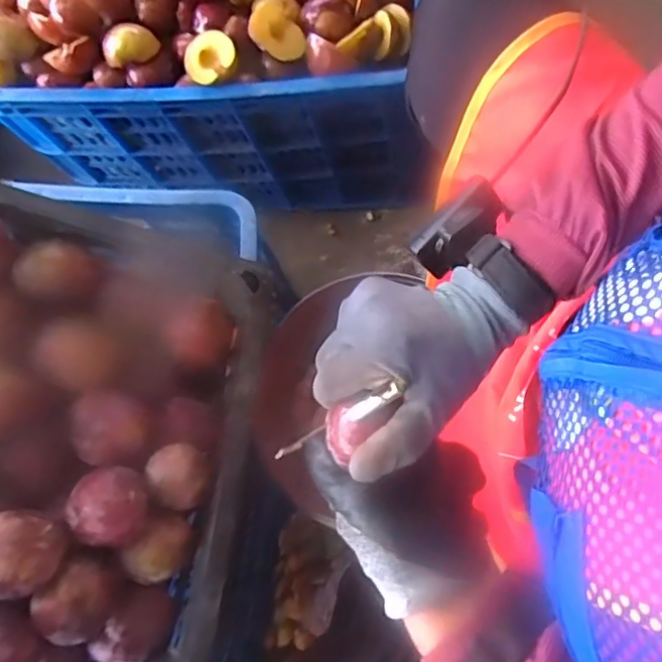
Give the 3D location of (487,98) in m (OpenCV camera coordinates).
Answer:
(0.127, -0.186, 0.457)

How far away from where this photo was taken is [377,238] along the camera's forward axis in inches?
37.40

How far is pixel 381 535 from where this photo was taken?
1.101 feet

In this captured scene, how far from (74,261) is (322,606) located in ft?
1.67

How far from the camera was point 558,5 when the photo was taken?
38.93 inches

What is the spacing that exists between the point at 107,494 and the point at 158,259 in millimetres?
184

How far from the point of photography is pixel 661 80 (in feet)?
1.07

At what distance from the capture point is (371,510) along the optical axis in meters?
0.34

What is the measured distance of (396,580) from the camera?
331mm

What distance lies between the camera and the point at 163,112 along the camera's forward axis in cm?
73.0

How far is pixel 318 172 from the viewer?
0.85 m

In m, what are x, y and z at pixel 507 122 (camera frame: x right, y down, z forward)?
(0.142, -0.166, 0.454)

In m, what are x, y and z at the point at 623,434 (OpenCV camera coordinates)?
(0.126, 0.044, 0.241)

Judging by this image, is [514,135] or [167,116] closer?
[514,135]

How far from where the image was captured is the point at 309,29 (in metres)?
0.67

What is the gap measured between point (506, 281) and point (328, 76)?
0.40 metres

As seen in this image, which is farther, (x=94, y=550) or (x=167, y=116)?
(x=167, y=116)

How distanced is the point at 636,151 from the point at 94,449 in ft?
1.43

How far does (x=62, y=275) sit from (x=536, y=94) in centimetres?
38.5

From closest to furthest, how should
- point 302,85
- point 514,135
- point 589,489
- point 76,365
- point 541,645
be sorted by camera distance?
point 589,489
point 541,645
point 514,135
point 76,365
point 302,85

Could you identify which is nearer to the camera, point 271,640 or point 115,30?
point 115,30

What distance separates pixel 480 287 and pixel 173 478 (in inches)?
10.99

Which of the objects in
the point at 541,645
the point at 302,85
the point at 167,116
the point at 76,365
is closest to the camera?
the point at 541,645
